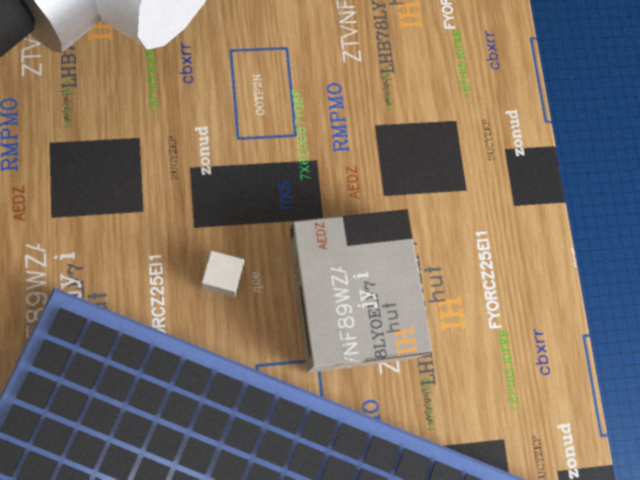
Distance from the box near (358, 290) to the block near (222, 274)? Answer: About 7.9 cm apart.
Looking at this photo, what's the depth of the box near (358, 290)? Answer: About 46.7 cm from the camera.
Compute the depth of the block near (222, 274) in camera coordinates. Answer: Approximately 47.7 cm.
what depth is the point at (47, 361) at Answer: Looks like 45.7 cm.
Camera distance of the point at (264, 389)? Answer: The camera is 46.9 cm from the point at (264, 389).
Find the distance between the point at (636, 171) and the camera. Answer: Depth: 157.7 cm.
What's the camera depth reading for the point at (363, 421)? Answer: Depth: 47.1 cm.
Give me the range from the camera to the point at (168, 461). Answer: Looks like 45.4 cm.
